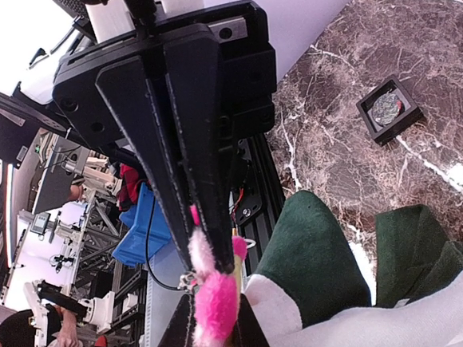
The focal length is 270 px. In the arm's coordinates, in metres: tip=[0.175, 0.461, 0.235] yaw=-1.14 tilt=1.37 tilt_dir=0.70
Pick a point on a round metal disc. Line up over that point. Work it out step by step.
Round metal disc: pixel (386, 108)
Where the gripper would land: (401, 321)
Offset right in the image: about 0.091 m, after correcting for the viewing angle (in raw pixels, the point is left of the landing spot)
Offset up in the image: about 0.221 m
Image right, in the arm's axes = (cos(yaw), sin(yaw)) = (cos(-1.14), sin(-1.14)) = (0.418, -0.909)
Image up, in the arm's axes = (-sin(yaw), cos(yaw)) = (0.909, 0.418)
Move = offset right * image right + offset up * image up = 0.091 * (0.418, -0.909) + 0.221 * (0.909, 0.418) = (0.239, 0.010) m
Target = tip + move = (0.175, 0.461) + (0.239, 0.010) = (0.414, 0.471) m
Distance to move = sqrt(0.239^2 + 0.010^2) = 0.239 m
Lined up before the move (within 0.02 m)? 0.239 >= 0.02, so no
